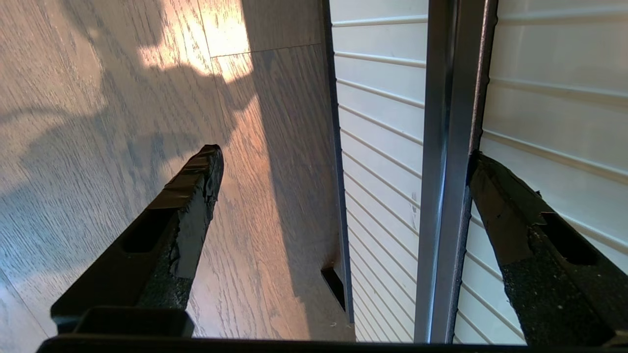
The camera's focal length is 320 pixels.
Operator: Find the real distance, not the image one, between point (171, 151) and the bar at (449, 171). I need it in inches. Answer in a sentence.
Robot: I get 11.9 inches.
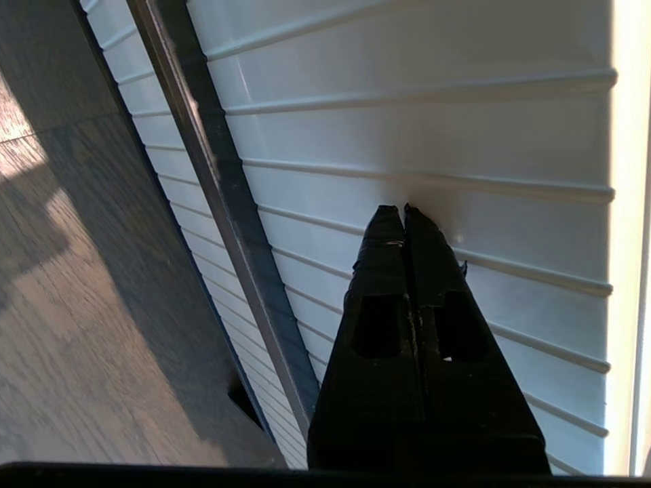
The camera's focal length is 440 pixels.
Operator: Find the real distance, not the image one, between point (420, 154) and point (41, 192). I need it in inches. Answer in a sentence.
Robot: I get 14.8 inches.
